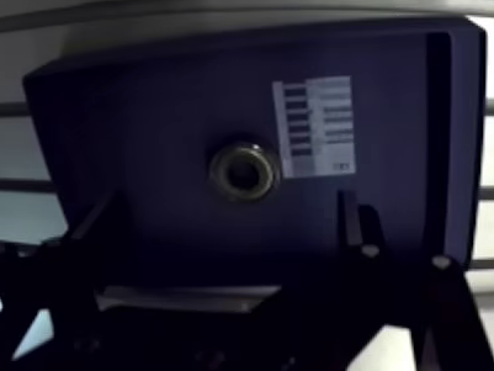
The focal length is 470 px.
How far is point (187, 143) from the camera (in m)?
0.23
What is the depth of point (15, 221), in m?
0.26
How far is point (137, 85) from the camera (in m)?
0.22
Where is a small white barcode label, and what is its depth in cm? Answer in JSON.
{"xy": [313, 101], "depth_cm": 21.8}
